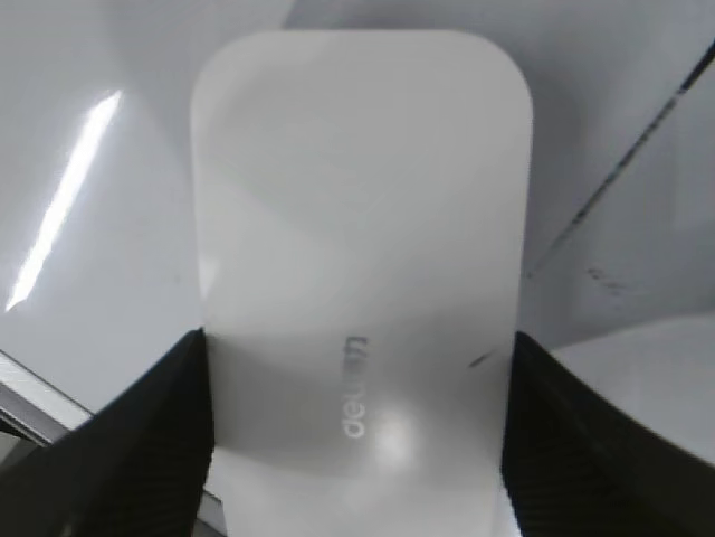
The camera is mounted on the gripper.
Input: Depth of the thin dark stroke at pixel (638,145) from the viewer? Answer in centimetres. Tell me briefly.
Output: 12.5 cm.
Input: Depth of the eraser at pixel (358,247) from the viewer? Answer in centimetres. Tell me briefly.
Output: 9.9 cm.
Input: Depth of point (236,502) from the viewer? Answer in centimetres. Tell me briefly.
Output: 11.8 cm.
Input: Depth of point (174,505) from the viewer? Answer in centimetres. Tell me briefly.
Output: 9.0 cm.
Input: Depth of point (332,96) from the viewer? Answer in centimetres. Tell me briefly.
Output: 9.3 cm.
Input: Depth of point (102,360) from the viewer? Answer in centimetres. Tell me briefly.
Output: 19.0 cm.
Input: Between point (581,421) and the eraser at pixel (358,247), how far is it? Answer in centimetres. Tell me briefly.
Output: Close to 4.5 cm.
